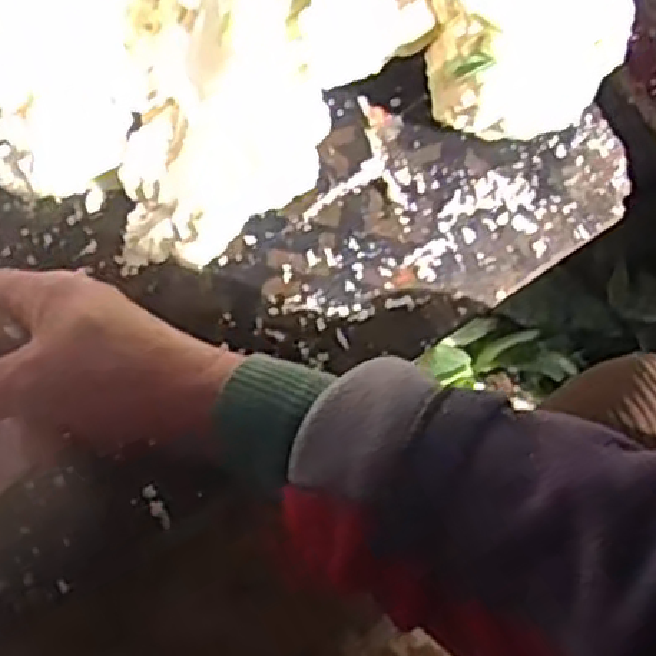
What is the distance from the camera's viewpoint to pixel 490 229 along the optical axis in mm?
526

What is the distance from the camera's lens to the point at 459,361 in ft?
2.678

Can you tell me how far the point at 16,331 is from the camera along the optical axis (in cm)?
39.8

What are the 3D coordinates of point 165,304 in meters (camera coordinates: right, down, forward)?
(-0.084, -0.012, 0.493)

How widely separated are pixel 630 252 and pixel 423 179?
270mm

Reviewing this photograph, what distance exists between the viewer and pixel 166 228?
456 millimetres

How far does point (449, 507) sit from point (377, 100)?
27.1 centimetres

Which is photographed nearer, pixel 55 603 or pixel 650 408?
pixel 650 408

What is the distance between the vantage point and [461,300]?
1.676 feet

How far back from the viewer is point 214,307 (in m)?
0.493

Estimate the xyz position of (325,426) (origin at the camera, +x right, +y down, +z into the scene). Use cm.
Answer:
(-0.1, 3.5, 34.2)

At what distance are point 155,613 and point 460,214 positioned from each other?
315mm

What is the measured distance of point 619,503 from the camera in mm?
320

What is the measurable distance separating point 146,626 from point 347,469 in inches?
12.96

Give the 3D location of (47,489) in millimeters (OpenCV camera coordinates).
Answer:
(-138, 79, 461)

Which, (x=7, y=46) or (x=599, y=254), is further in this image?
(x=599, y=254)

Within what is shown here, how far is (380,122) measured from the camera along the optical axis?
1.733 ft

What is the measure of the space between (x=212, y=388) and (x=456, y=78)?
20.6cm

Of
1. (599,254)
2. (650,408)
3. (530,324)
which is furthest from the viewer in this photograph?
(530,324)

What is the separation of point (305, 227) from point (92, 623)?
0.297m

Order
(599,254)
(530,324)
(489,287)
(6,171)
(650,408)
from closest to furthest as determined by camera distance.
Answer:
(650,408)
(6,171)
(489,287)
(599,254)
(530,324)

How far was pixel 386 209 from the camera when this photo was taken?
0.519 meters

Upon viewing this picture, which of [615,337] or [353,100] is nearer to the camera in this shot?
[353,100]
